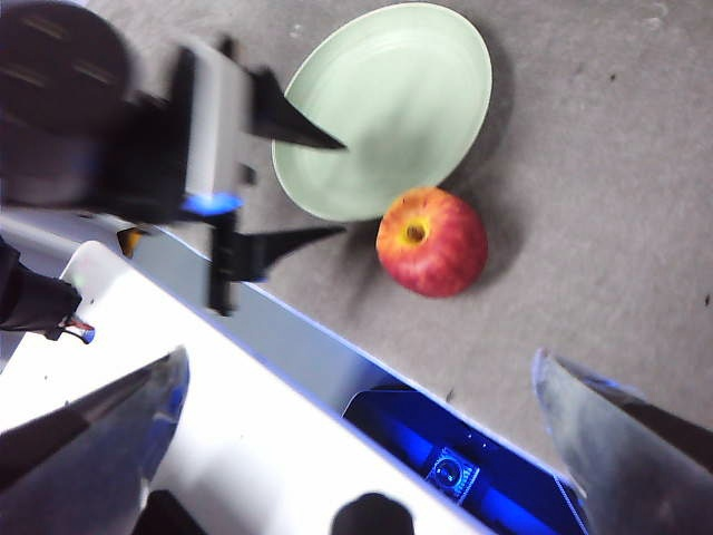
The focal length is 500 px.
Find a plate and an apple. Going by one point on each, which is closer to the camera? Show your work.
Plate: pixel (384, 106), depth ≈ 44.2 cm
Apple: pixel (433, 240), depth ≈ 31.0 cm
Compare the depths: 31.0 < 44.2
Answer: apple
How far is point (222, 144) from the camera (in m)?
0.237
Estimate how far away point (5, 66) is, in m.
0.184
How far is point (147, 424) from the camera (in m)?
0.107
